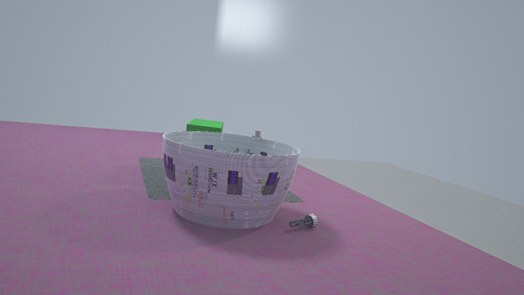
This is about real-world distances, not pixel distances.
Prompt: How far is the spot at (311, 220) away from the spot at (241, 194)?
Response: 14.8 centimeters

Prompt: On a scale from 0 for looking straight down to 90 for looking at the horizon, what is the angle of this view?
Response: 82°

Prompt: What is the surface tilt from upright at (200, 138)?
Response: 4°

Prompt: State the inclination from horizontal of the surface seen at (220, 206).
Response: 72°

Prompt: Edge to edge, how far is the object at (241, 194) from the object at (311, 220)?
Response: 3.0 centimeters

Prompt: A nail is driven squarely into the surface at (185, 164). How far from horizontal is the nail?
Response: 7°

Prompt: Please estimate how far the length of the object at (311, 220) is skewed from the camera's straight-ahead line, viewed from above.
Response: 51°

